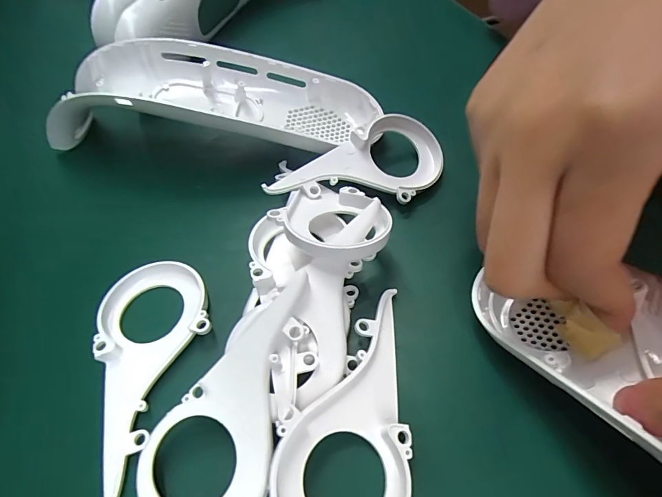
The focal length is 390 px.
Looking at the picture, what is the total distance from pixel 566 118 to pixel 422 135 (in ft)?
0.363

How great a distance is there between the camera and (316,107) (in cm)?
23.2

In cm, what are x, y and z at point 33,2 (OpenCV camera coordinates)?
(-34.5, -28.5, 44.8)

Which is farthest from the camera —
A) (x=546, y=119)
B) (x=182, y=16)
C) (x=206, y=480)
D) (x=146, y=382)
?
(x=182, y=16)

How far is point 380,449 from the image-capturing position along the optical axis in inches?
5.30

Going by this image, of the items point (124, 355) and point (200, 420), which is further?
point (124, 355)

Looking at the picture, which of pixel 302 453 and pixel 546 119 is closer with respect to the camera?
pixel 546 119

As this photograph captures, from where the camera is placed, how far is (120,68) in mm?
226

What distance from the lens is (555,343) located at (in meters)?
0.140

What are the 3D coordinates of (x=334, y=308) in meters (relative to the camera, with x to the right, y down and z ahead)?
(0.001, 0.024, 0.153)

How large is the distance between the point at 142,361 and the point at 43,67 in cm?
49.6

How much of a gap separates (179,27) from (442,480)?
296 millimetres

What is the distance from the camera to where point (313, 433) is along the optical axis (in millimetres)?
132

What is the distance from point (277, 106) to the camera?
22.6 cm

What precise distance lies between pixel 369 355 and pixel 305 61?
0.341 m

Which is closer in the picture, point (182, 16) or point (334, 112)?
point (334, 112)

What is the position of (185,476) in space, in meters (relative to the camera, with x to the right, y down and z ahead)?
(-0.048, 0.075, 0.127)

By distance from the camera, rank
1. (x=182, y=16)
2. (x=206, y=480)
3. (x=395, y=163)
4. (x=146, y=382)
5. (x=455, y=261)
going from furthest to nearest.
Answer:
1. (x=182, y=16)
2. (x=395, y=163)
3. (x=455, y=261)
4. (x=146, y=382)
5. (x=206, y=480)

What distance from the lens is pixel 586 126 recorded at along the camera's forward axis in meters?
0.097

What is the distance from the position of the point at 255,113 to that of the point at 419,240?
119mm

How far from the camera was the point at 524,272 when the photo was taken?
118 mm

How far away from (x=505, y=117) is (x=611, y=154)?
0.108 ft

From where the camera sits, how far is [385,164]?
219 millimetres
